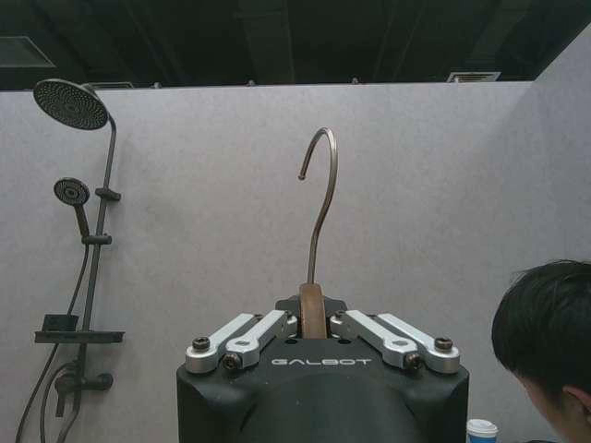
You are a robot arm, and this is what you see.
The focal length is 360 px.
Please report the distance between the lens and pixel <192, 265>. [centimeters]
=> It's 142.0cm away.
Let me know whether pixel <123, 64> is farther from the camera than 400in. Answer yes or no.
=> no
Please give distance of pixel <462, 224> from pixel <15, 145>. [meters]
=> Approximately 1.935m.
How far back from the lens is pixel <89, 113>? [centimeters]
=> 123.8cm, roughly.
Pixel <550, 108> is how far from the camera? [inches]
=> That's 56.9in.
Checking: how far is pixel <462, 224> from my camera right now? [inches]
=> 55.8in.
